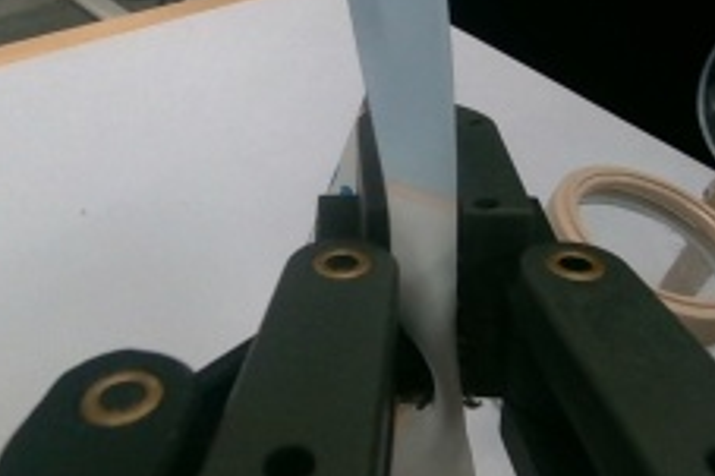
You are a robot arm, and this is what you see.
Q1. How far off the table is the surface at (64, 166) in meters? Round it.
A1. 0.00 metres

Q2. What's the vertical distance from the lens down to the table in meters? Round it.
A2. 0.24 metres

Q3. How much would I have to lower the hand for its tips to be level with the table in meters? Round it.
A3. 0.18 metres

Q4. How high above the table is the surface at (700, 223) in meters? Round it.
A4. 0.09 metres

